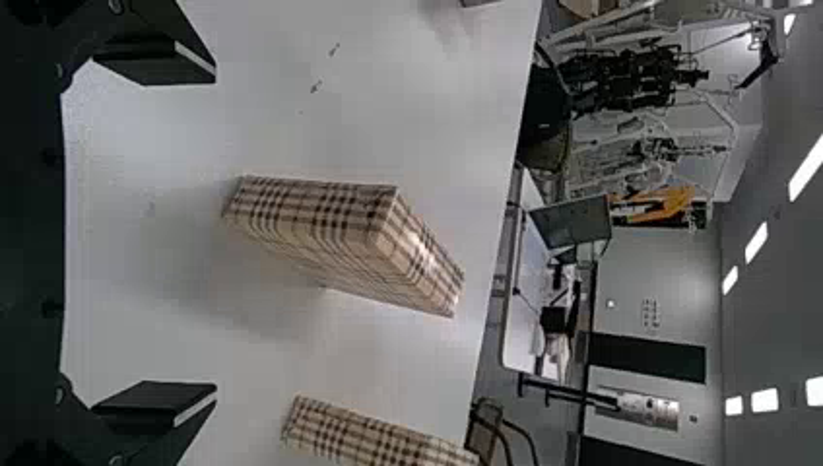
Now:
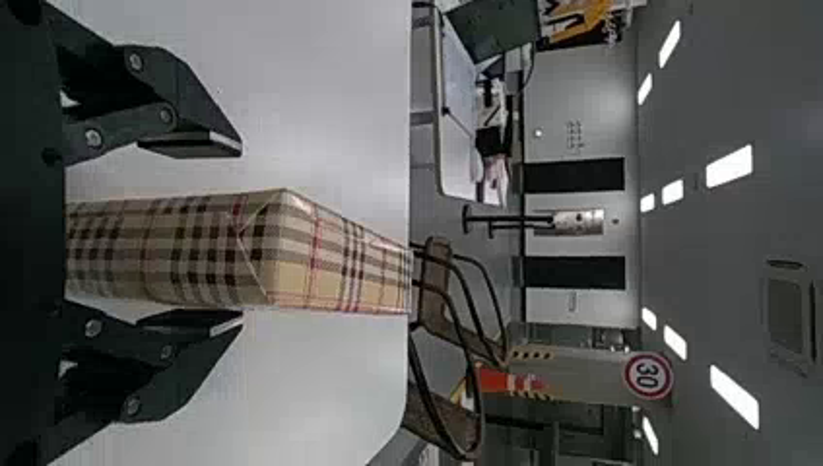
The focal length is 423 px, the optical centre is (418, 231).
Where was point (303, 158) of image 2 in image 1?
[412, 354]
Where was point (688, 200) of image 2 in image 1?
[784, 415]
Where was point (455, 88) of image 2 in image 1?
[527, 268]
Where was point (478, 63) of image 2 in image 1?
[552, 248]
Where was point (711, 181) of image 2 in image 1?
[813, 399]
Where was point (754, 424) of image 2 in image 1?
out of view
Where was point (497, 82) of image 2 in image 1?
[568, 267]
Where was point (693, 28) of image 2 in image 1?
[780, 232]
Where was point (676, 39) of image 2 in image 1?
[763, 238]
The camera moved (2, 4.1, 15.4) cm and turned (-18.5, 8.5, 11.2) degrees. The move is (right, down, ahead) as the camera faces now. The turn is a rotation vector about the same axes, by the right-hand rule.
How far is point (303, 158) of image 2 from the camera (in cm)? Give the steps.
Match in image 1: (412, 354)
Lens distortion: small
With the camera's turn undone = (412, 354) rotated by (18.5, -8.5, -11.2) degrees = (360, 220)
Parallax in y = 220 - 158 = 62 px
Pixels from centre = 220 - 231 = -11 px
Depth = (focal length · move down - pixels from centre · move ahead) / parallax = (423 · 4.1 - (-11) · 15.4) / 62 = (1734.3 - (-169.4)) / 62 = 1903.7 / 62 = 30.7 cm
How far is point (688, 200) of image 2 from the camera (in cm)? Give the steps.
Match in image 1: (784, 415)
Lens distortion: small
With the camera's turn undone = (784, 415) rotated by (18.5, -8.5, -11.2) degrees = (682, 202)
Parallax in x = 682 - 688 = -6 px, too small to triangulate
Depth ≈ 596.9 cm
